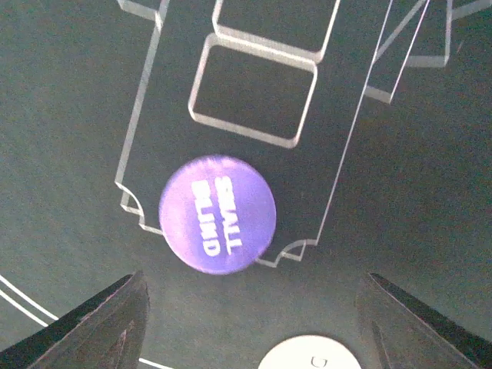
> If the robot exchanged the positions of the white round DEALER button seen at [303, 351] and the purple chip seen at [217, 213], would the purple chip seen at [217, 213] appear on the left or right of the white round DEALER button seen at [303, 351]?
Right.
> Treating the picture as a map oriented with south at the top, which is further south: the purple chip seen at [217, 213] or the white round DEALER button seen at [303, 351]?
The purple chip.
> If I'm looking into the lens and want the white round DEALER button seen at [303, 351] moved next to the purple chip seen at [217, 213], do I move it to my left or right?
Right.
